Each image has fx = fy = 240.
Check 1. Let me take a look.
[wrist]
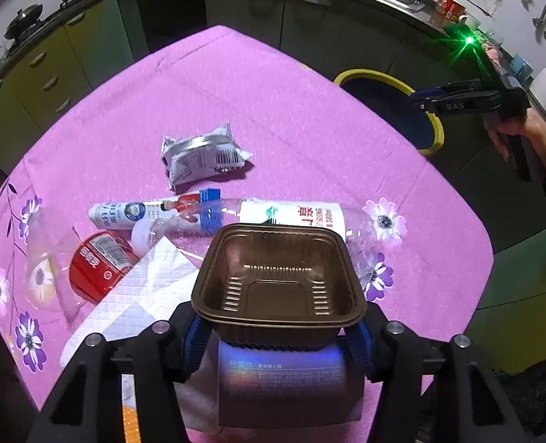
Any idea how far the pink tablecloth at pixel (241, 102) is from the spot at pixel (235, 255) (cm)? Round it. around 22 centimetres
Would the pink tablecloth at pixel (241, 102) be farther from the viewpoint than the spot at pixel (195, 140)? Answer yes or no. yes
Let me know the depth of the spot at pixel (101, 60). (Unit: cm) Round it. around 107 centimetres
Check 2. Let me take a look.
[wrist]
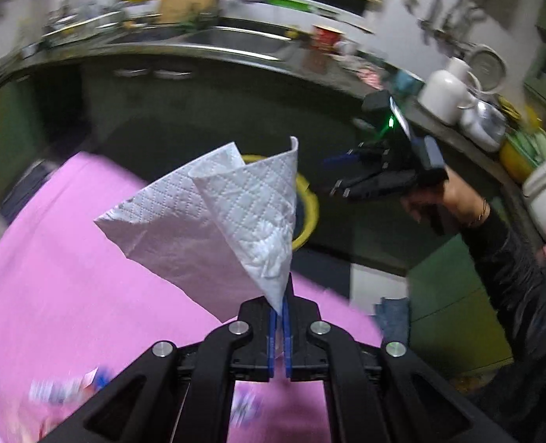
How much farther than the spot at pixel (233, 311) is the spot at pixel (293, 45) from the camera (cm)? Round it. around 62 centimetres
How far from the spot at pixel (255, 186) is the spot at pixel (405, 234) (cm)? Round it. around 105 centimetres
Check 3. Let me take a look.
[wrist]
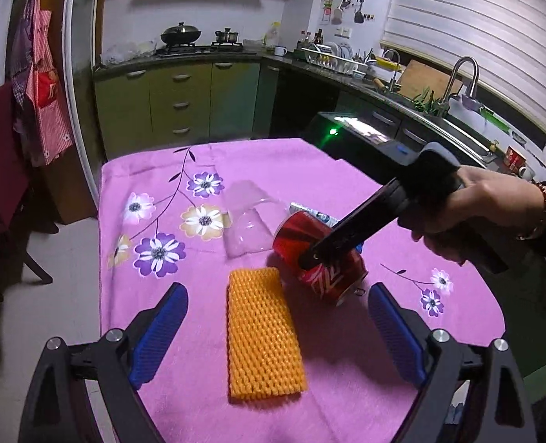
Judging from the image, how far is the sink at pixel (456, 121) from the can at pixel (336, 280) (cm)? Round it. around 145 centimetres
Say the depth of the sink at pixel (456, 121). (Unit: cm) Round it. around 103 centimetres
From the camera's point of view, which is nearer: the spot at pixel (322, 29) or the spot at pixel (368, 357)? the spot at pixel (368, 357)
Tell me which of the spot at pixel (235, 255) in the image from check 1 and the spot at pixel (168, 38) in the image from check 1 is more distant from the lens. the spot at pixel (168, 38) in the image from check 1
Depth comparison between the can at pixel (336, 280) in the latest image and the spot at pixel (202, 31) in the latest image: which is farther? the spot at pixel (202, 31) in the latest image
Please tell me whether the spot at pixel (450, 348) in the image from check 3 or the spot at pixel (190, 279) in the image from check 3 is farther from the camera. the spot at pixel (190, 279) in the image from check 3
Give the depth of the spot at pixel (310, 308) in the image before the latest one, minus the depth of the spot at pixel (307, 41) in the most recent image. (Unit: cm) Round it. -150 centimetres
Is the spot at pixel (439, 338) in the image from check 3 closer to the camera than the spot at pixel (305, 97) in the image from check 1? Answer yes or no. yes
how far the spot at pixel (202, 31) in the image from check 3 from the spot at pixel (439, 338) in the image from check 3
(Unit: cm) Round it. around 245 centimetres
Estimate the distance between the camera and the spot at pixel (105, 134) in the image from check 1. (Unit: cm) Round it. around 24 centimetres
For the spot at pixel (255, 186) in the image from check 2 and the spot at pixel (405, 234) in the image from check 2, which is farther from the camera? the spot at pixel (405, 234) in the image from check 2
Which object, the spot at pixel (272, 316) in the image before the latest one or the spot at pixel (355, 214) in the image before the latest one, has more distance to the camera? the spot at pixel (355, 214) in the image before the latest one
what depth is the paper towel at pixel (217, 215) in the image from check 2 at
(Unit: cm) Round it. around 8 centimetres
